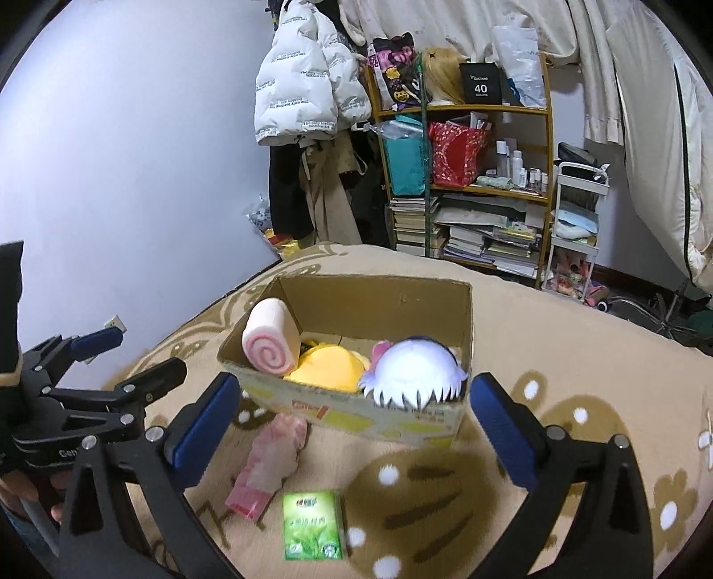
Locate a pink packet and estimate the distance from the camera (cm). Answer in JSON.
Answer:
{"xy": [268, 463], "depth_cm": 24.1}

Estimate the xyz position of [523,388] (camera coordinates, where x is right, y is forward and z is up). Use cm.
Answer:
(20.6, 27.7, -11.3)

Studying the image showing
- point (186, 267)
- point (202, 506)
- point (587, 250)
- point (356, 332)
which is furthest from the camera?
point (186, 267)

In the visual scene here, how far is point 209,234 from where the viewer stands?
1152mm

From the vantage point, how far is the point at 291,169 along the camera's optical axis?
3.482 feet

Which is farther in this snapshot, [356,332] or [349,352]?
[356,332]

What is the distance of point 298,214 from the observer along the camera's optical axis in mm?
1179

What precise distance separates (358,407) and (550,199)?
38.13 inches

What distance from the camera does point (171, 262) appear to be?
3.448 feet

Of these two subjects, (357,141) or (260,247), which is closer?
(357,141)

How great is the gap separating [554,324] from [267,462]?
434mm

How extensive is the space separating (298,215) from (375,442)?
42.69 inches

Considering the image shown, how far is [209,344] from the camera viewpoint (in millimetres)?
442

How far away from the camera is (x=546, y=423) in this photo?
9.01 inches

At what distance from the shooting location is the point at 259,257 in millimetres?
1399

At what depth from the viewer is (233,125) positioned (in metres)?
1.04

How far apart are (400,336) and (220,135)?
1.26m

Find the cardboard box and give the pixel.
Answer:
(464, 307)

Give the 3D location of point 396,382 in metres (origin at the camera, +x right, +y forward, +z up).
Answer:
(0.030, 0.191, -0.063)
